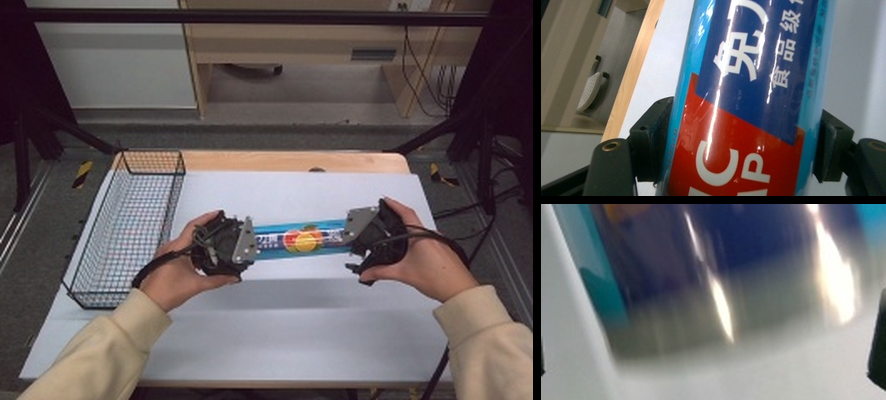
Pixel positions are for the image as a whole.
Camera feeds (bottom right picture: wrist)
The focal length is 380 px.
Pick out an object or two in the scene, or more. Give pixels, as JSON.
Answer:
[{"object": "box", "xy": [723, 210]}]

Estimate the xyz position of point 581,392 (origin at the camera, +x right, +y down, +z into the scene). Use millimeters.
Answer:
(-73, 50, 205)

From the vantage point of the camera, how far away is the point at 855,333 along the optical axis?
0.324 metres

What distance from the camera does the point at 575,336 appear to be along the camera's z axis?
0.203 meters

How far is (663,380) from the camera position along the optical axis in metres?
0.231

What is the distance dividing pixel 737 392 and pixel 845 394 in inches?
4.11

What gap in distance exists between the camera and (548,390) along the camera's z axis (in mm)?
195

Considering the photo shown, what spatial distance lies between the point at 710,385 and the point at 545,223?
14.2cm

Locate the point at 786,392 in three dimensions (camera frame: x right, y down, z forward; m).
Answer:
(0.052, 0.065, 0.283)

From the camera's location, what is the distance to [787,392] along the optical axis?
0.285 metres

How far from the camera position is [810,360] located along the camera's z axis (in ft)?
0.974

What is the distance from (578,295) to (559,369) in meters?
0.042

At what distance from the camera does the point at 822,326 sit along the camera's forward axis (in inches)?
11.99

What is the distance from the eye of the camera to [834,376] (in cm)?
31.0
